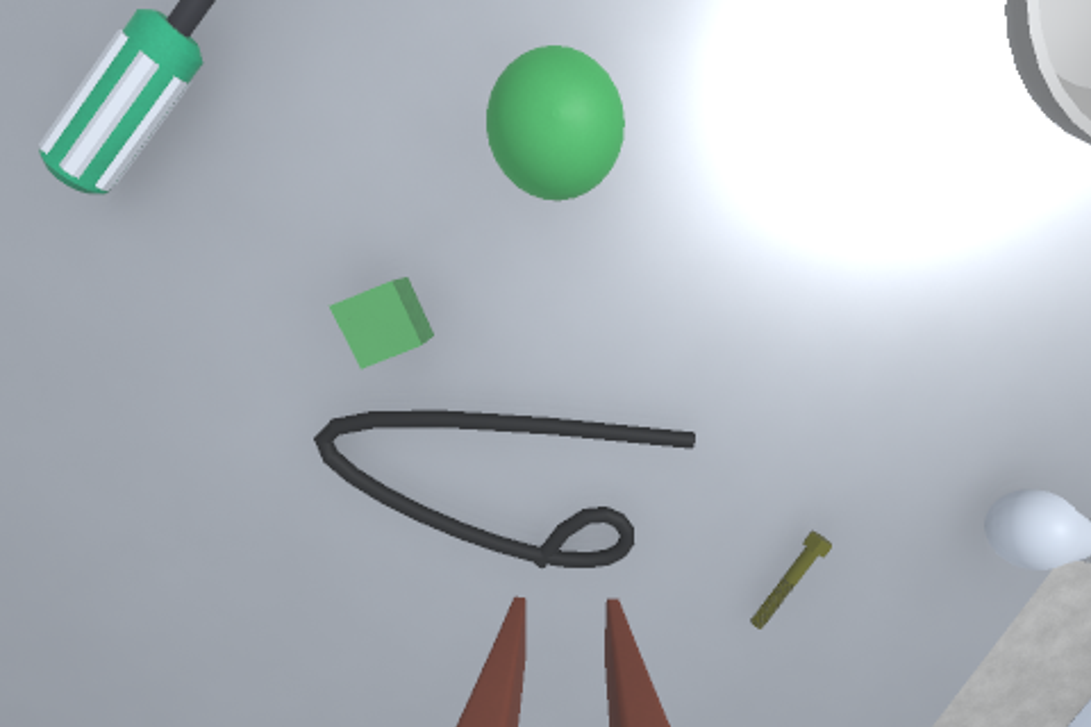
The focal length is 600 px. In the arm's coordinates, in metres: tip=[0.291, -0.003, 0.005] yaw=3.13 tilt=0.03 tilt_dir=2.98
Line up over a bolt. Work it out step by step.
Bolt: at (792, 578)
Spot straight below the gripper: (560, 459)
Error right in the image ≈ 0.094 m
Error up in the image ≈ -0.047 m
Image right, in the arm's axes = (cos(yaw), sin(yaw)) = (cos(3.13), sin(3.13)) = (-1.000, 0.012)
Image up, in the arm's axes = (-sin(yaw), cos(yaw)) = (-0.012, -1.000)
Move = error right × image right + error up × image up = 0.094 × (-1.000, 0.012) + (-0.047) × (-0.012, -1.000) = (-0.093, 0.048) m
New position = tip + move = (0.291, -0.003) + (-0.093, 0.048) = (0.198, 0.045) m
Length of the move = √((-0.093)² + 0.048²) = 0.105 m
Lined up before the move (within 0.02 m)? 0.105 ≥ 0.02, so no
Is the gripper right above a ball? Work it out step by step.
Ball: at (555, 123)
Spot straight below the gripper: (560, 459)
Error right in the image ≈ -0.002 m
Error up in the image ≈ 0.108 m
Image right, in the arm's axes = (cos(yaw), sin(yaw)) = (cos(3.13), sin(3.13)) = (-1.000, 0.012)
Image up, in the arm's axes = (-sin(yaw), cos(yaw)) = (-0.012, -1.000)
Move = error right × image right + error up × image up = -0.002 × (-1.000, 0.012) + 0.108 × (-0.012, -1.000) = (0.001, -0.108) m
New position = tip + move = (0.291, -0.003) + (0.001, -0.108) = (0.292, -0.111) m
Length of the move = √(0.001² + (-0.108)²) = 0.108 m
Lined up (within 0.02 m)? 0.108 ≥ 0.02, so no
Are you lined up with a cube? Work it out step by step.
Cube: at (382, 321)
Spot straight below the gripper: (560, 459)
Error right in the image ≈ -0.056 m
Error up in the image ≈ 0.053 m
Image right, in the arm's axes = (cos(yaw), sin(yaw)) = (cos(3.13), sin(3.13)) = (-1.000, 0.012)
Image up, in the arm's axes = (-sin(yaw), cos(yaw)) = (-0.012, -1.000)
Move = error right × image right + error up × image up = -0.056 × (-1.000, 0.012) + 0.053 × (-0.012, -1.000) = (0.055, -0.054) m
New position = tip + move = (0.291, -0.003) + (0.055, -0.054) = (0.346, -0.057) m
Length of the move = √(0.055² + (-0.054)²) = 0.077 m
Lined up (within 0.02 m)? 0.077 ≥ 0.02, so no
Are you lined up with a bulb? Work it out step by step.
Bulb: at (1053, 532)
Spot straight below the gripper: (560, 459)
Error right in the image ≈ 0.175 m
Error up in the image ≈ -0.016 m
Image right, in the arm's axes = (cos(yaw), sin(yaw)) = (cos(3.13), sin(3.13)) = (-1.000, 0.012)
Image up, in the arm's axes = (-sin(yaw), cos(yaw)) = (-0.012, -1.000)
Move = error right × image right + error up × image up = 0.175 × (-1.000, 0.012) + (-0.016) × (-0.012, -1.000) = (-0.175, 0.018) m
New position = tip + move = (0.291, -0.003) + (-0.175, 0.018) = (0.116, 0.015) m
Length of the move = √((-0.175)² + 0.018²) = 0.176 m
Lined up (within 0.02 m)? 0.176 ≥ 0.02, so no
